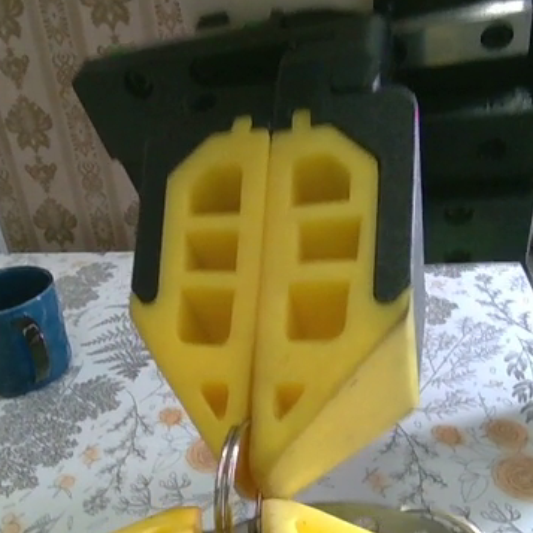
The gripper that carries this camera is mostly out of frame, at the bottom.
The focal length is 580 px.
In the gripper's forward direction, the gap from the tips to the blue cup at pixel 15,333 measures 34.0 centimeters.
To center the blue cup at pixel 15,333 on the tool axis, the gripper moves 16.7 centimeters to the left and 14.0 centimeters down.
